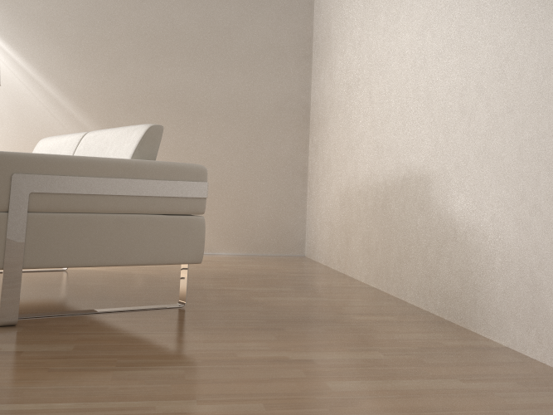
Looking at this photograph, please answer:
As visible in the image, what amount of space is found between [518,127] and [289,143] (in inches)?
135

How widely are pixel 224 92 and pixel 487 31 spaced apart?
327 centimetres

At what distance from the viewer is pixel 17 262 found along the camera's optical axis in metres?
2.55

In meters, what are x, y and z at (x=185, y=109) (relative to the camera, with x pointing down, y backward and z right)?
(-0.75, -5.57, -0.70)

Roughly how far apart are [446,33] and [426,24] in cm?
25

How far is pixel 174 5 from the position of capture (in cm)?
553

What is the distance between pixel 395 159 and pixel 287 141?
7.17 feet

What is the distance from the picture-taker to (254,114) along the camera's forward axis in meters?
5.65

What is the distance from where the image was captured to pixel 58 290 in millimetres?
3432

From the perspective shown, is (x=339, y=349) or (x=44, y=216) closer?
(x=339, y=349)

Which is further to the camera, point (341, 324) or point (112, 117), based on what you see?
point (112, 117)

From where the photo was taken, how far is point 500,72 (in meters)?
2.47

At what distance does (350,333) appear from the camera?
260cm

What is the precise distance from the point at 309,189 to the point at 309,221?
0.24 m

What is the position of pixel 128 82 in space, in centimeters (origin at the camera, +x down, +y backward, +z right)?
(-95, -550, -112)

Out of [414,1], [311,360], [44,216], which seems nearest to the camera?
[311,360]

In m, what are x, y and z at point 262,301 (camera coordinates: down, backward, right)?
(0.40, -3.28, -0.06)

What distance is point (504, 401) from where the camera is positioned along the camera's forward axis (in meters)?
1.79

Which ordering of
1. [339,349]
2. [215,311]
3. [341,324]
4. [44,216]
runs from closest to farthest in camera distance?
[339,349], [44,216], [341,324], [215,311]

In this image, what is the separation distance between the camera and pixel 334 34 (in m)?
4.98

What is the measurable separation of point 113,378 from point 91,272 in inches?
93.4

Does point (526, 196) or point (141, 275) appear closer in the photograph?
point (526, 196)

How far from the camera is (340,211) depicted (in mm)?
4681
